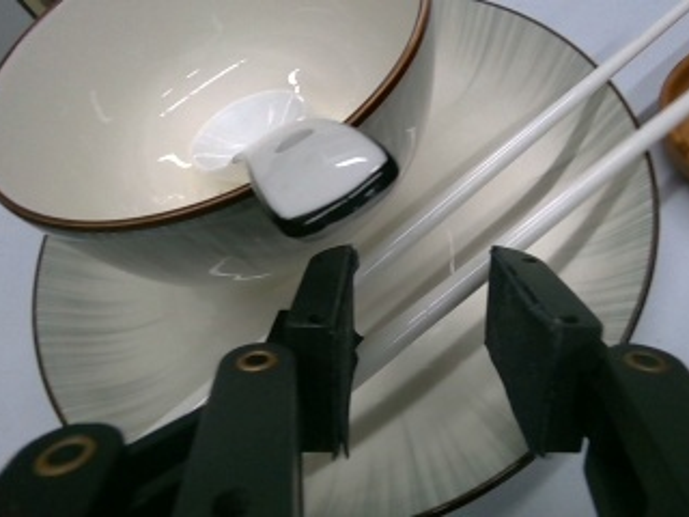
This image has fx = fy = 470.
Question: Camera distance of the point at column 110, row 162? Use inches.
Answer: 5.3in or so.

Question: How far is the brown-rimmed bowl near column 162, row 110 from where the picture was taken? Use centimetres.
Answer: The camera is 14.8cm from the brown-rimmed bowl near column 162, row 110.

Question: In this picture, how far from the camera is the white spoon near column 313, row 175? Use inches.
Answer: About 2.4in.

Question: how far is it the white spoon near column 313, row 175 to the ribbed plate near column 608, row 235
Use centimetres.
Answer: Around 9.1cm, point to point.

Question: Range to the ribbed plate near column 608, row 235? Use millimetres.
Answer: Roughly 117mm.

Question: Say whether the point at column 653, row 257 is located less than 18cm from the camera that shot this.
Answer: yep

